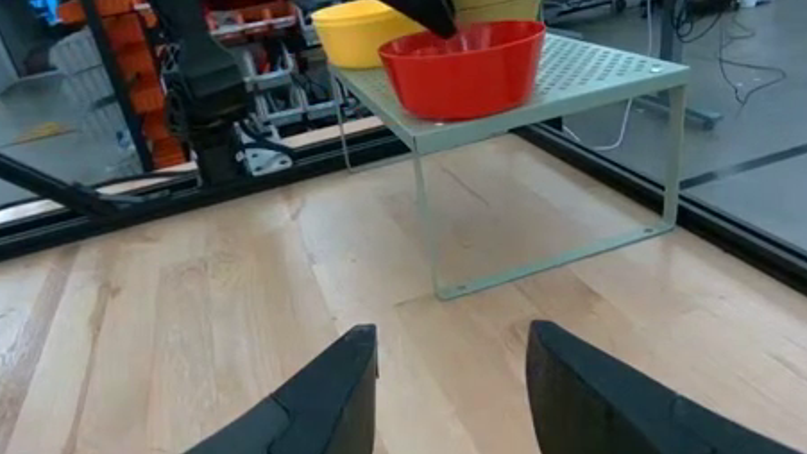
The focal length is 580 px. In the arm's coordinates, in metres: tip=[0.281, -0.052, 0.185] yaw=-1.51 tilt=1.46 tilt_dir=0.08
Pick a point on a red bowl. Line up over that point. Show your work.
Red bowl: at (462, 79)
Going straight down, the gripper lands: below the picture
Offset right in the picture: about 0.035 m
Offset up in the picture: about 0.295 m
Picture right, in the arm's axes = (cos(yaw), sin(yaw)) = (cos(-1.51), sin(-1.51)) = (0.061, -0.998)
Picture up, in the arm's axes = (-sin(yaw), cos(yaw)) = (0.998, 0.061)
Move = offset right * picture right + offset up * picture up = 0.035 * (0.061, -0.998) + 0.295 * (0.998, 0.061) = (0.297, -0.017) m
Goal = tip + move = (0.281, -0.052) + (0.297, -0.017) = (0.578, -0.069) m
Distance to move = sqrt(0.297^2 + (-0.017)^2) = 0.297 m
Lined up already (within 0.02 m)? 0.297 >= 0.02, so no
